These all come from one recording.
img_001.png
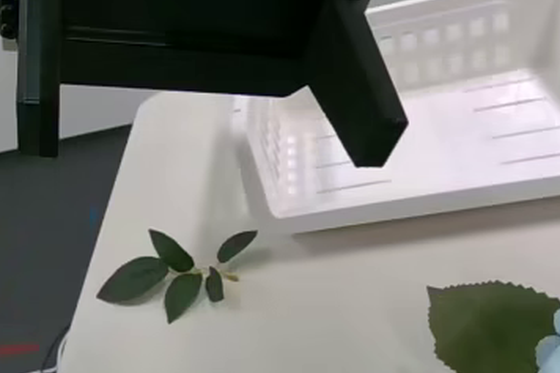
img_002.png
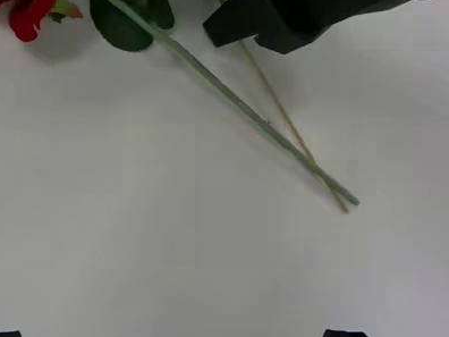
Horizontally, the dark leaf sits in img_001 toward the left.
